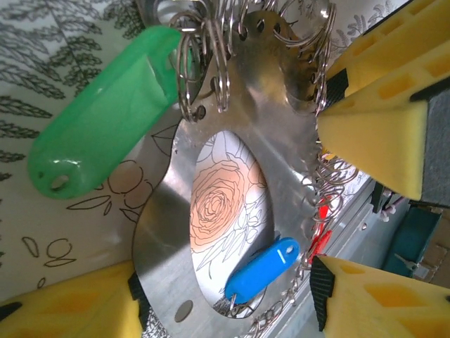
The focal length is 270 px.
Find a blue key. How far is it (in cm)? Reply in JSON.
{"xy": [263, 270], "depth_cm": 14.9}
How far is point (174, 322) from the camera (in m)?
0.113
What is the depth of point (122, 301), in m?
0.071
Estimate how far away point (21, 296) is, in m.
0.067
